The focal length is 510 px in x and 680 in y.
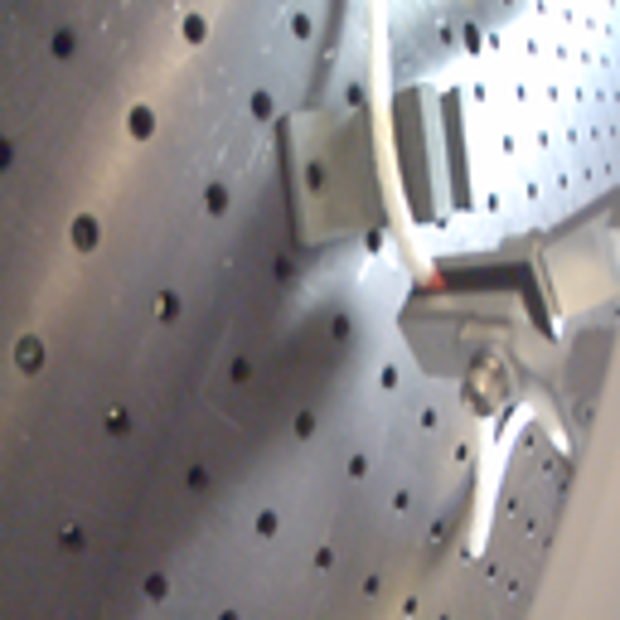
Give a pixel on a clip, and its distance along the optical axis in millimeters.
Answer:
(341, 157), 146 millimeters

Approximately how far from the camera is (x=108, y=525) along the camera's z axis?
0.113 m

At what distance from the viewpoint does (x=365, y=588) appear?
0.171 m

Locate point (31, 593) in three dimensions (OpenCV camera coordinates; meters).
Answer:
(-0.067, 0.050, 0.101)

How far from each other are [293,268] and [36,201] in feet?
0.231

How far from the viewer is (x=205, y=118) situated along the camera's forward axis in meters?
0.124

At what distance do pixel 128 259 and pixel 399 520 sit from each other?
0.114 metres

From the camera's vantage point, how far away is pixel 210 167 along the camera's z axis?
0.125 m

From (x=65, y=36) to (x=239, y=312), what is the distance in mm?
74

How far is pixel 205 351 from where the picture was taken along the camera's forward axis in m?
0.127

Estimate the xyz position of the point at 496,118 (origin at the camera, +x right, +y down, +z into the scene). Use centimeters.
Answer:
(7.6, -6.1, 19.8)

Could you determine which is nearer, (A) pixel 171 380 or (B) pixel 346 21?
(A) pixel 171 380

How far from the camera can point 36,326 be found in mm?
101

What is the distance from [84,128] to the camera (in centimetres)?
10.6

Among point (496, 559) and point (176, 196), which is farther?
point (496, 559)

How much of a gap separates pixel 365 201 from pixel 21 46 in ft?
0.328

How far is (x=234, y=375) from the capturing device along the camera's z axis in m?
0.139

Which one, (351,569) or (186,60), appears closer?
(186,60)

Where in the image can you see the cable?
(389, 171)
